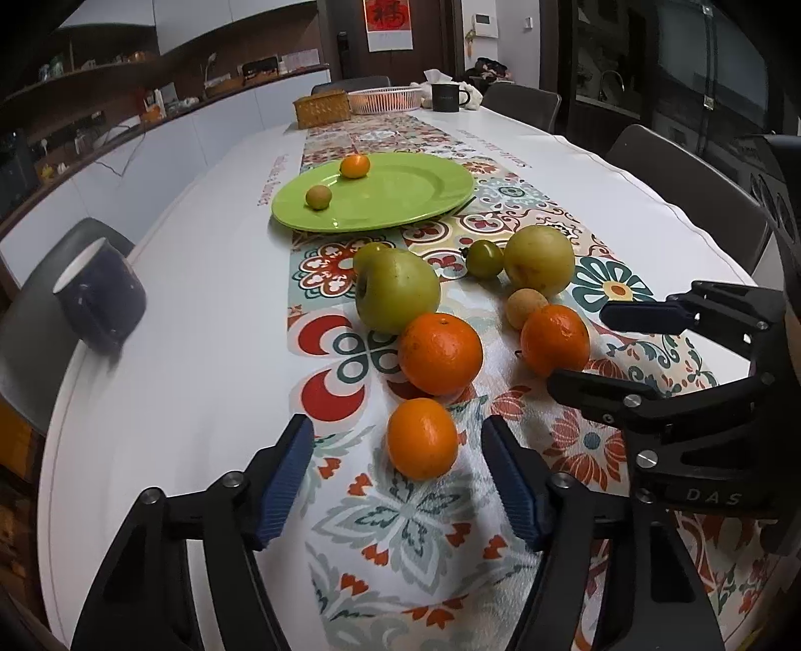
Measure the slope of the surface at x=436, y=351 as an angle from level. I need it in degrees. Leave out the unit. 28
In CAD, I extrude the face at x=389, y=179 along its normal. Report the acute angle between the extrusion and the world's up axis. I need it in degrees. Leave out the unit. 3
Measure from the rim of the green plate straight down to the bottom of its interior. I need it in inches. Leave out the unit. 0.6
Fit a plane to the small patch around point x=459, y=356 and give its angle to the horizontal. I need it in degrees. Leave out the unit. 38
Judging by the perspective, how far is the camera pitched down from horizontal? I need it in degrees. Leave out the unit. 48
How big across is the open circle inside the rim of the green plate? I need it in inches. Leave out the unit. 7.6
